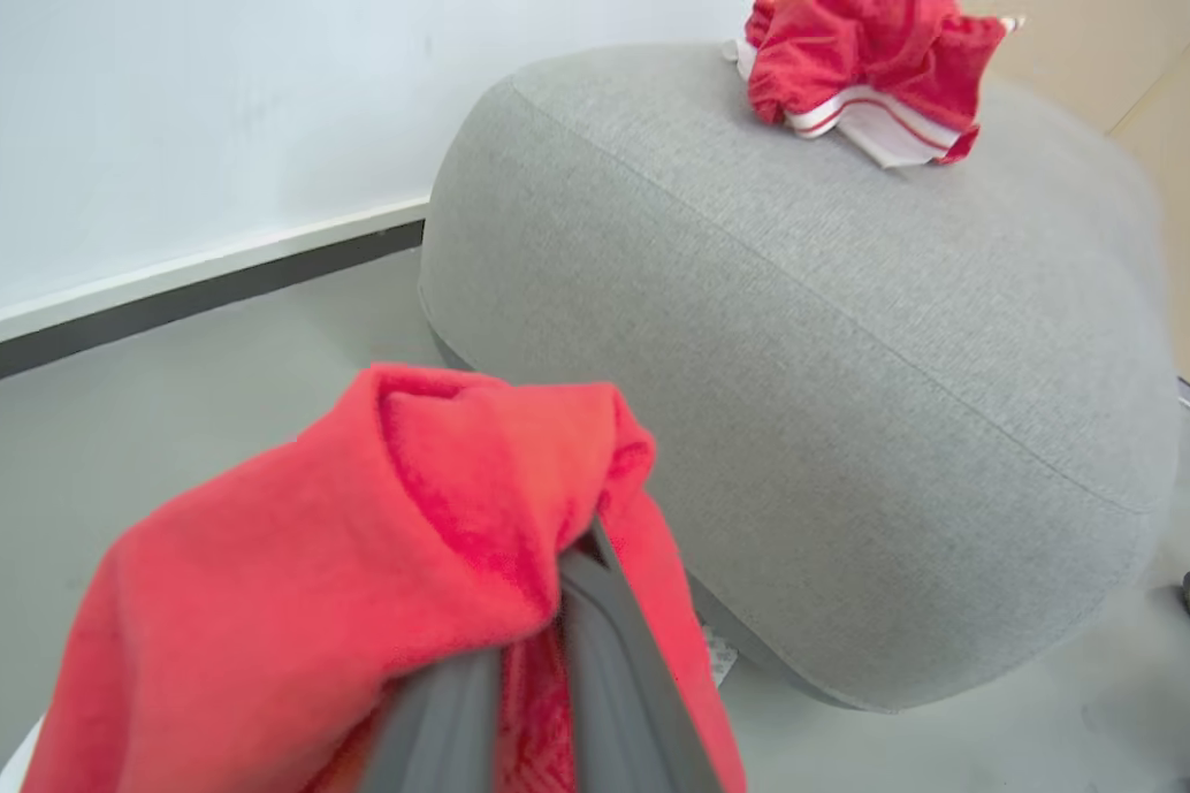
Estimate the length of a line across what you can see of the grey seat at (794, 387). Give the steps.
Real size ≈ 40.0 cm
Endpoints: (756, 657), (830, 137)
Size in the image = √((830 - 756)² + (657 - 137)²) = 525 px
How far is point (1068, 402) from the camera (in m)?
0.29
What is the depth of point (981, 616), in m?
0.32
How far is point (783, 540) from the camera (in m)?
0.37
